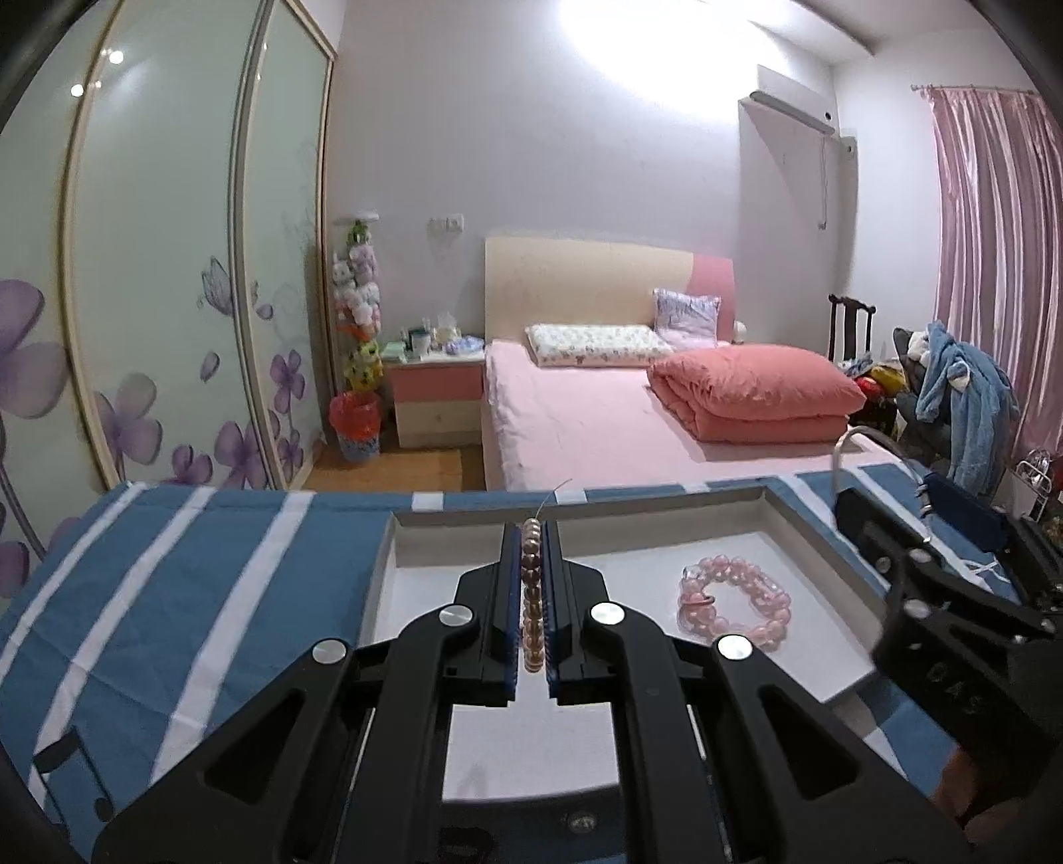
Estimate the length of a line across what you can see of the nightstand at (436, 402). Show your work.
Actual size ≈ 46.7 cm
Edges: (435, 352), (437, 446)
Apparent size = √((437 - 435)² + (446 - 352)²) = 94 px
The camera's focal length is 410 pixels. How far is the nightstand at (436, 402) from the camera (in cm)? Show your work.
Depth = focal length · actual size / apparent size = 410 · 46.7 / 94 = 203.7 cm
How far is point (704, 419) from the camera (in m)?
1.18
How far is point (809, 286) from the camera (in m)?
2.28
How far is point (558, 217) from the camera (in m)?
1.97
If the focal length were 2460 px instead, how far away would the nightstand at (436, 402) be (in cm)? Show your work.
Depth = focal length · actual size / apparent size = 2460 · 46.7 / 94 = 1222.1 cm
